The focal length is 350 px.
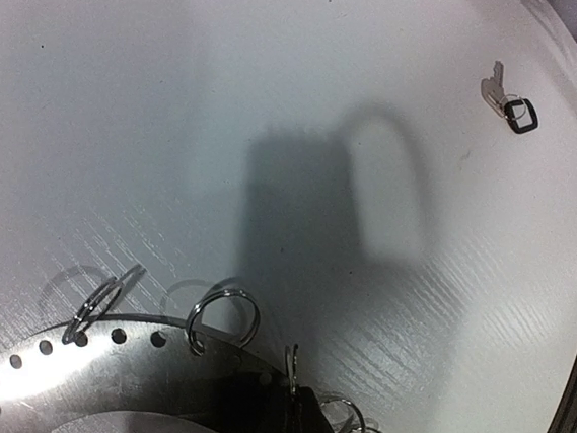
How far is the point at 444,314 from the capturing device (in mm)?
132

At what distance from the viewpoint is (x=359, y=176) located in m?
0.13

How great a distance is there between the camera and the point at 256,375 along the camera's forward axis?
0.10 m

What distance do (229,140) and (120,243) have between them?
4.8 centimetres

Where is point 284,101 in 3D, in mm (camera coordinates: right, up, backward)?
(-1, 42, -123)

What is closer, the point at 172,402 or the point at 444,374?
the point at 172,402

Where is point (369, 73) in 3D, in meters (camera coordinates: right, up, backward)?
(0.036, 0.063, -0.143)

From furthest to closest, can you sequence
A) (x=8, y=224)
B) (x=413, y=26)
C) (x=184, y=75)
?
(x=413, y=26), (x=184, y=75), (x=8, y=224)

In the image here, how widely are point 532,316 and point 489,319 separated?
0.05 meters

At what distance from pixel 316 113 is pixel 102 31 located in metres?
0.09

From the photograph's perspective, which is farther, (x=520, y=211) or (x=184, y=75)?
(x=520, y=211)

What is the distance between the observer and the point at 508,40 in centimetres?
21.5

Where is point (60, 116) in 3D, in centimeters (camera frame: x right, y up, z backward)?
(-7.3, 3.2, -9.2)

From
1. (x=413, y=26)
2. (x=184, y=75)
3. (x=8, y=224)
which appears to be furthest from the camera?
(x=413, y=26)

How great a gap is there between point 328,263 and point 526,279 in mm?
127

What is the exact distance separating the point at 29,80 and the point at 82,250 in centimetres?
6.3

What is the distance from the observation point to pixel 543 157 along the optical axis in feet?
0.63

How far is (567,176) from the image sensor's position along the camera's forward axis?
20.6 cm

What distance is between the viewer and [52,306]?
82 millimetres

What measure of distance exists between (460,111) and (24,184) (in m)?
0.19

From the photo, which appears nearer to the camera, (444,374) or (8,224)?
(8,224)

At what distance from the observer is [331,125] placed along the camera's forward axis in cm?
12.9

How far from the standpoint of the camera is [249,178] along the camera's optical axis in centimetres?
11.2
